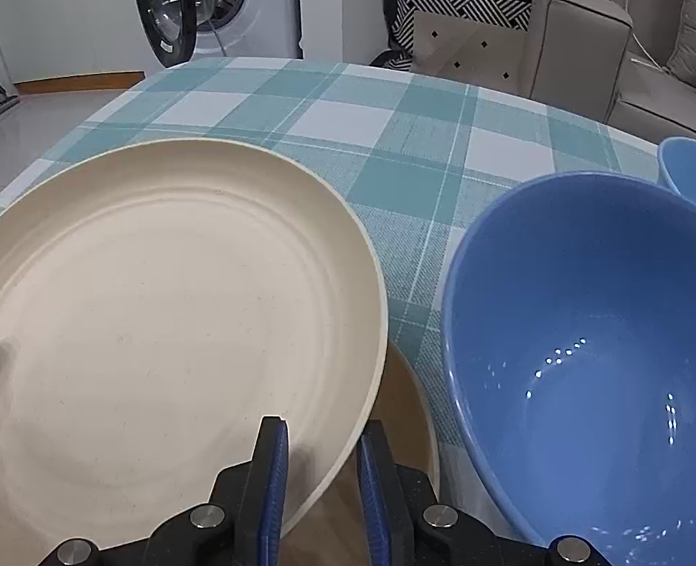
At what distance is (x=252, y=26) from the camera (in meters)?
1.15

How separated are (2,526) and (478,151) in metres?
0.39

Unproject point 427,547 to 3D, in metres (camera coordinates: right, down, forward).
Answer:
(0.015, 0.048, 0.069)

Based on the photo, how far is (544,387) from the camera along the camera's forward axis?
0.575ft

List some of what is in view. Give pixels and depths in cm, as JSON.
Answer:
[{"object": "blue bowls", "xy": [637, 404], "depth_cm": 16.8}]

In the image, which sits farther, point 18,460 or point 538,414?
point 538,414

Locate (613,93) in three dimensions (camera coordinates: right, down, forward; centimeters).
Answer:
(57.1, -41.7, 75.5)

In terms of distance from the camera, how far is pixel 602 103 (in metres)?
0.78

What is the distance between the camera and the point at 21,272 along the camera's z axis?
0.560 feet

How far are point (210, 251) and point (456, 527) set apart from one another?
5.83 inches

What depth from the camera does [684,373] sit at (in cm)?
15.9

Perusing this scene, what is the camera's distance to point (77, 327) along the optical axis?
160 mm

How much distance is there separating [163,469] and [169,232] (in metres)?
0.10

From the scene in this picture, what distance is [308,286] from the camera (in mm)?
168

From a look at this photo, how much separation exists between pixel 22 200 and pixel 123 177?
5.4 centimetres

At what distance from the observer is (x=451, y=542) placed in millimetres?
65

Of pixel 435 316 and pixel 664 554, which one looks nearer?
pixel 664 554
